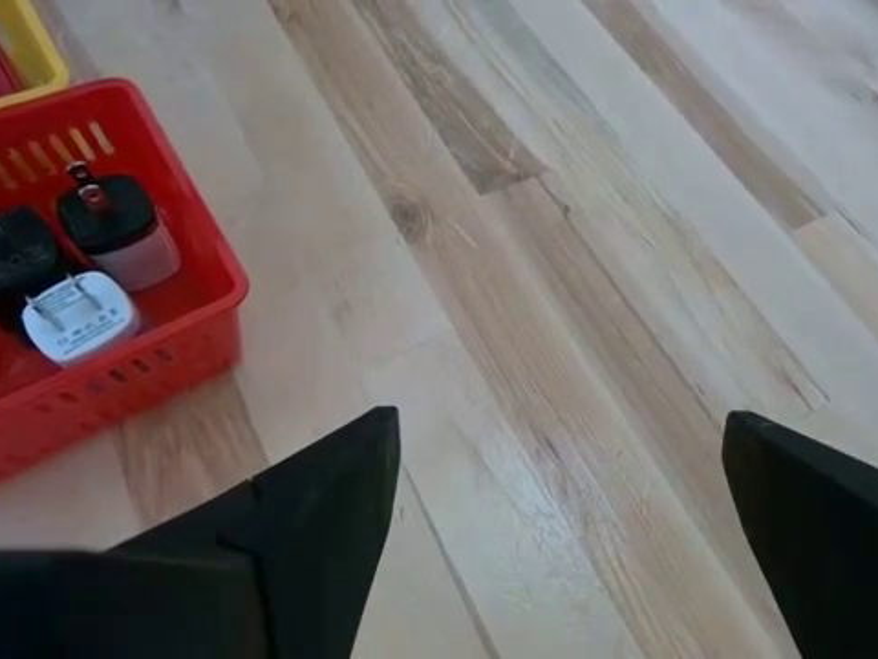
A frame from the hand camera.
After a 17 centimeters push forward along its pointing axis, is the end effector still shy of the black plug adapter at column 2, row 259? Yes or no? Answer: no
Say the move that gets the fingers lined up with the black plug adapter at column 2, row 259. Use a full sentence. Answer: The gripper is lined up with the black plug adapter at column 2, row 259 once it moves 18.2 centimeters left and 0.9 centimeters up.
